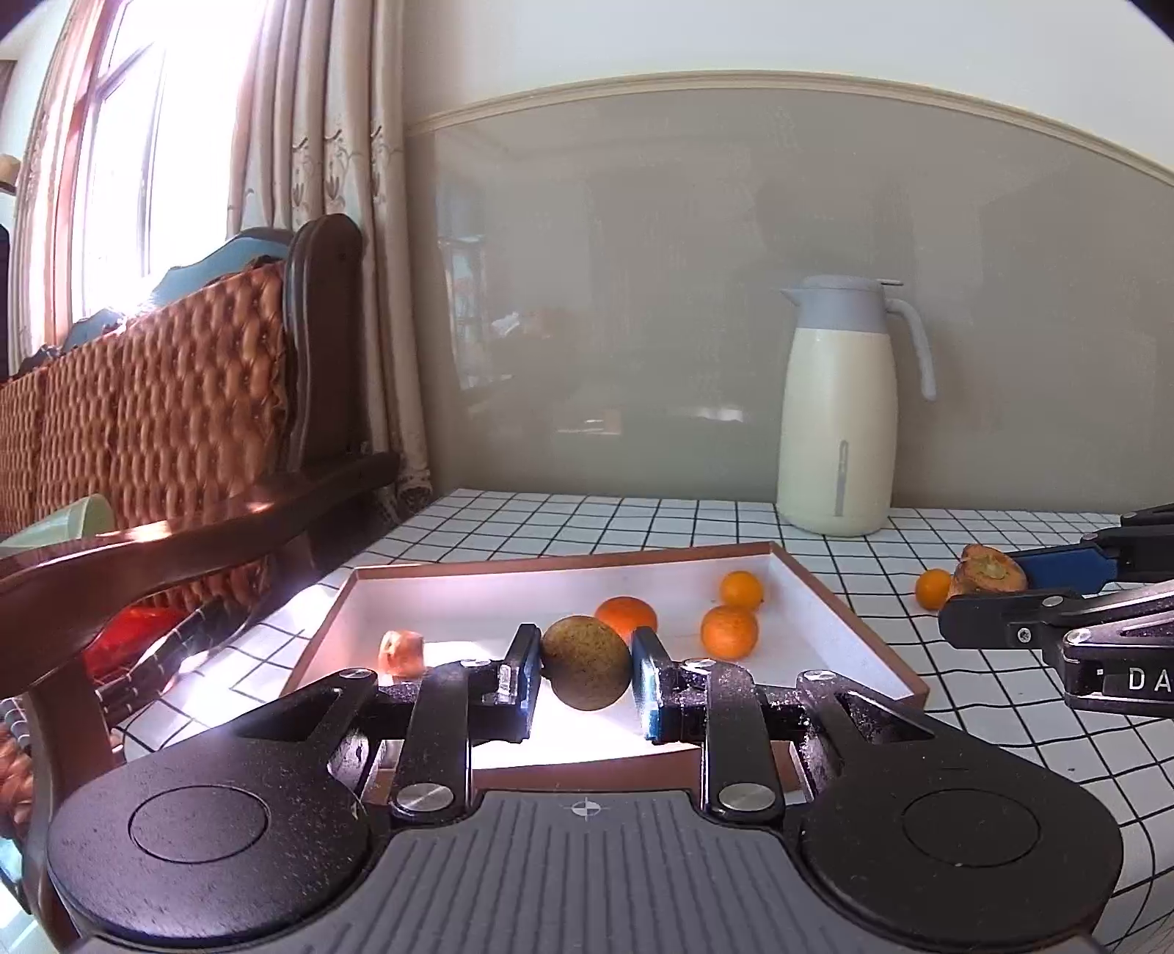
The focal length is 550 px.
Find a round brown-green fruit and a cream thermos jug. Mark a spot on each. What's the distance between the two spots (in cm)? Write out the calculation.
Round brown-green fruit: pixel (585, 661), depth ~ 13.5 cm
Cream thermos jug: pixel (841, 410), depth ~ 51.0 cm
Gap across the image ~ 29.2 cm
Depth gap = 51.0 - 13.5 = 37.5 cm
Straight-line distance = sqrt(gap across the image**2 + depth gap**2) = sqrt(29.2**2 + 37.5**2) = 47.5 cm
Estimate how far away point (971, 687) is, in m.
0.29
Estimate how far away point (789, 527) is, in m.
0.58
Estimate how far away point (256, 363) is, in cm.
60.1
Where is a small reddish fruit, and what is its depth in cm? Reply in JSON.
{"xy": [402, 652], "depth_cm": 32.9}
